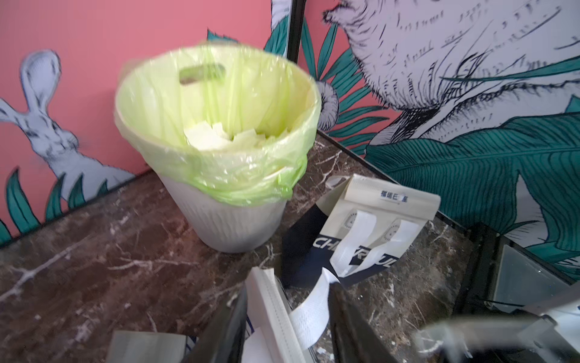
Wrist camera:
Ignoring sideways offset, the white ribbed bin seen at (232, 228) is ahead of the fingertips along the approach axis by 20 cm.
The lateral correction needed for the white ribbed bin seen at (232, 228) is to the left.
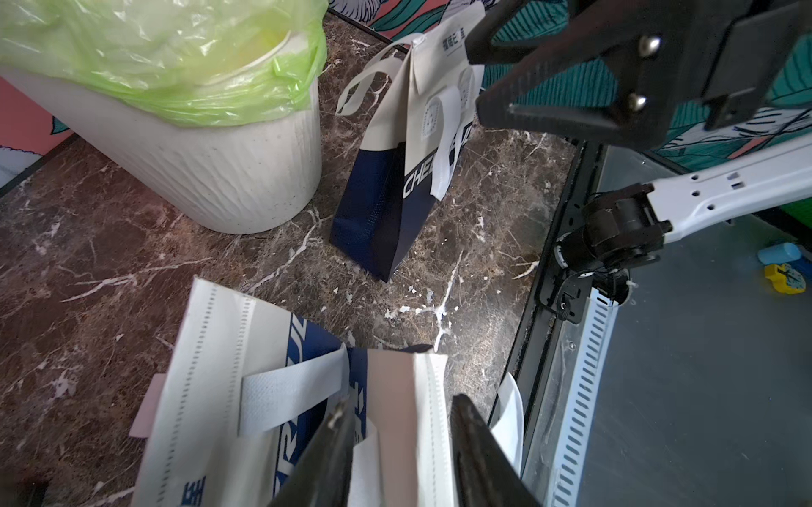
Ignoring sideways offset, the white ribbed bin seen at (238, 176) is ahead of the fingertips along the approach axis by 23 cm.
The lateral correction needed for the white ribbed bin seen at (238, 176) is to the left.
